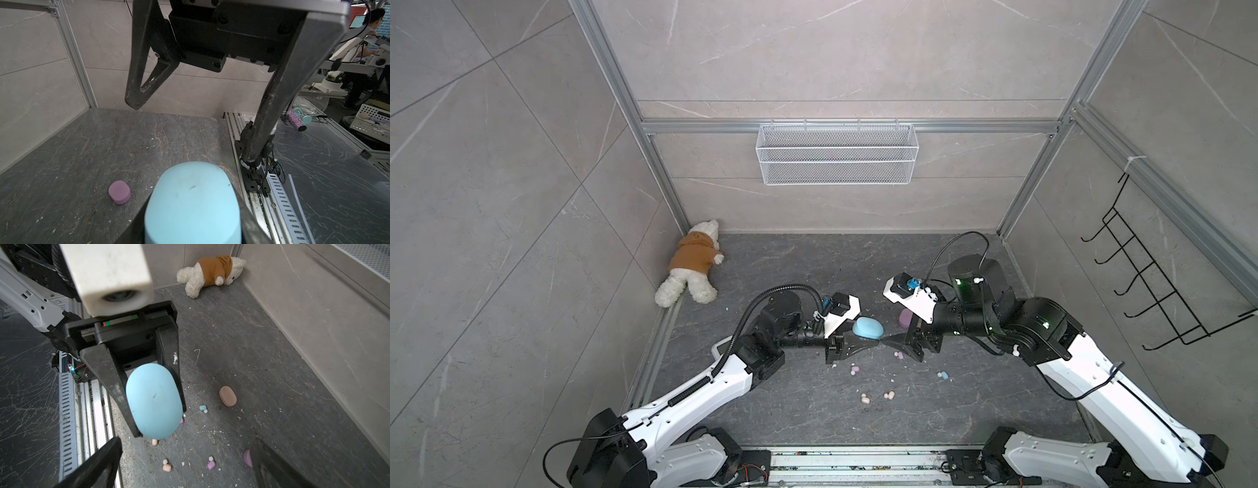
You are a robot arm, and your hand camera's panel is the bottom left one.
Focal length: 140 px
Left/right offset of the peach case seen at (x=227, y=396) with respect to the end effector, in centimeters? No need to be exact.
13 centimeters right
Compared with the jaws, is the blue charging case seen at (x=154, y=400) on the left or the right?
left
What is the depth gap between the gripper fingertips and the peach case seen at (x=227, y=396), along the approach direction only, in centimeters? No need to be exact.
27 centimeters
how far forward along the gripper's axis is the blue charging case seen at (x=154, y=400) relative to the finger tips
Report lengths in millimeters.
24 millimeters
